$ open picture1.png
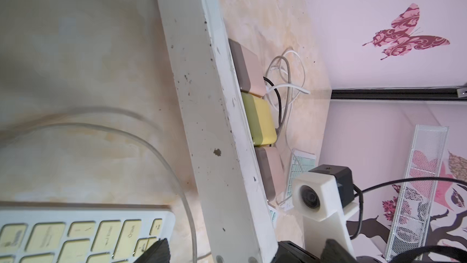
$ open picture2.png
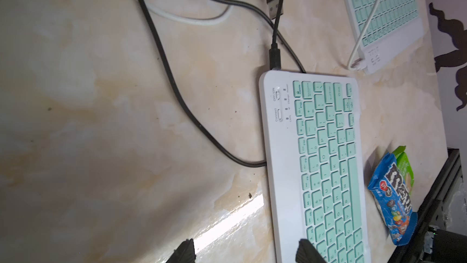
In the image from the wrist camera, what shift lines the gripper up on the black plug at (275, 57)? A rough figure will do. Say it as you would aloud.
Right by one inch and up by three inches.

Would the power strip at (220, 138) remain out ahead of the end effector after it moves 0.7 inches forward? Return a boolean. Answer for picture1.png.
True

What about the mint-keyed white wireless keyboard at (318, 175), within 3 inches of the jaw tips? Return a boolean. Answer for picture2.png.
False

